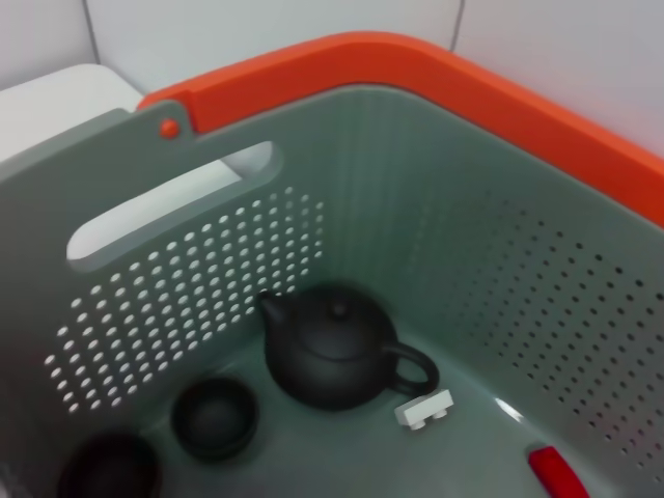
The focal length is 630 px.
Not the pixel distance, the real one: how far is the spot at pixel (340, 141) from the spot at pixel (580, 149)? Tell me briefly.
12.1 cm
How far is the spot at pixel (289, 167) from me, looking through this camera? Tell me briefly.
I'd estimate 33.1 cm.
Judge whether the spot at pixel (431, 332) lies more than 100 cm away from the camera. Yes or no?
no
